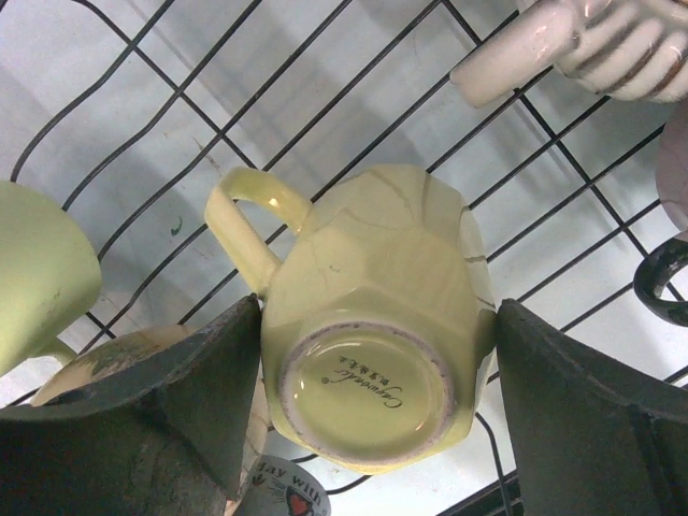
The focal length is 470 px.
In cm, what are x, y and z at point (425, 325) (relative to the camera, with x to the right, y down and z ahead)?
(2.0, 1.6, 11.2)

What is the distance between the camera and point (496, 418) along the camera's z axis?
272 mm

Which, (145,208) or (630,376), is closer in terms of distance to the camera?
(630,376)

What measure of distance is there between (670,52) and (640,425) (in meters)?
0.114

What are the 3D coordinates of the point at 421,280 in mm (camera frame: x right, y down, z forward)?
(20, 6, 118)

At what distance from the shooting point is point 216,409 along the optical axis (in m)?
0.104

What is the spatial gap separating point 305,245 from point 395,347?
4.0 cm

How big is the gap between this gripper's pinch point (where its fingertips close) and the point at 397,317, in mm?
38

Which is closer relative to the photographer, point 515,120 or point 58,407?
point 58,407

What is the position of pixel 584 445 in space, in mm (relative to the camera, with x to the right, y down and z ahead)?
(43, 34, 79)

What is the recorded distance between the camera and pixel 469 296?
12.2cm

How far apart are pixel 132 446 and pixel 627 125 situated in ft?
0.730

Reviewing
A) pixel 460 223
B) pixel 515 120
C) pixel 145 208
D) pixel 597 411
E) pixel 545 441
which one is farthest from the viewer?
pixel 145 208

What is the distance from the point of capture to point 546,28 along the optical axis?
0.132 m

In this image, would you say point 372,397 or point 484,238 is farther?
point 484,238

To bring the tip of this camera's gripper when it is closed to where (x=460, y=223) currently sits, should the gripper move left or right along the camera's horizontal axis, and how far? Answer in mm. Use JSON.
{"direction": "right", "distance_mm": 24}

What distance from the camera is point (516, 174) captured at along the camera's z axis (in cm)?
21.9

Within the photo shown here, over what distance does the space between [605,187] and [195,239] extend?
217 millimetres

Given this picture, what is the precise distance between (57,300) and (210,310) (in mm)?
80

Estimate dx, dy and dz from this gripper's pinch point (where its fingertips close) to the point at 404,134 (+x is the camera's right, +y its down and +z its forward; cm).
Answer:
(1.8, -7.8, 7.8)

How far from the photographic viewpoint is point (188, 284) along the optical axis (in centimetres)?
28.0

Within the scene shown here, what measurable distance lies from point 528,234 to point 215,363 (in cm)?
17.5

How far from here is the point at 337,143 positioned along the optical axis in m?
0.237

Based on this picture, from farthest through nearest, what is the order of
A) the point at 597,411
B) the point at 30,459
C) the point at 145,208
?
the point at 145,208, the point at 597,411, the point at 30,459

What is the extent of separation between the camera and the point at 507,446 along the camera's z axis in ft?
0.908

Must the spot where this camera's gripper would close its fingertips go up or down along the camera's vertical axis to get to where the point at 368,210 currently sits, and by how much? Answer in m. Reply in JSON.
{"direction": "up", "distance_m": 0.031}

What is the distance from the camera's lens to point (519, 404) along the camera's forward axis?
116 millimetres
